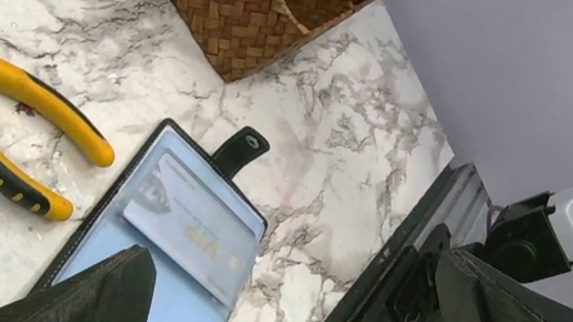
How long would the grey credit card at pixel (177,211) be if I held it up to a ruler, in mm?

88

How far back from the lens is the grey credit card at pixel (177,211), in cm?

29.5

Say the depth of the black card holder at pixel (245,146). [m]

0.333

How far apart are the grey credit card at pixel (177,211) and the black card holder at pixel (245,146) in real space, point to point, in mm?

67

